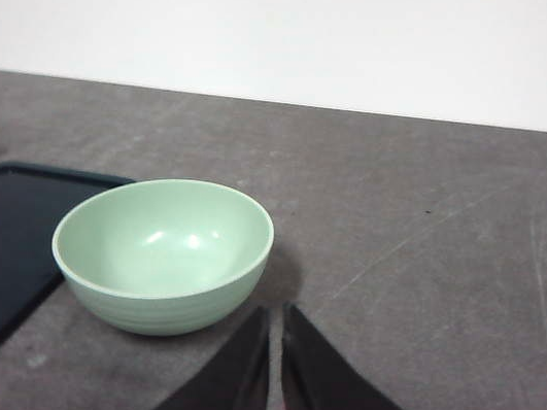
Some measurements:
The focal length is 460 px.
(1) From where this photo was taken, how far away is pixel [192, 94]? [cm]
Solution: 74 centimetres from the camera.
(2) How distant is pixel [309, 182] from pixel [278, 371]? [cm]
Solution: It comes to 25 centimetres.
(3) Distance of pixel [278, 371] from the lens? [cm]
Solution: It's roughly 28 centimetres from the lens.
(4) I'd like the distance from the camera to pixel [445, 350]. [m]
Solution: Looks like 0.30 metres.
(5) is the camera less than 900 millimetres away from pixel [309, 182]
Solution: Yes
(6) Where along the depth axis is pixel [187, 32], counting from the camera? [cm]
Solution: Its depth is about 71 centimetres.
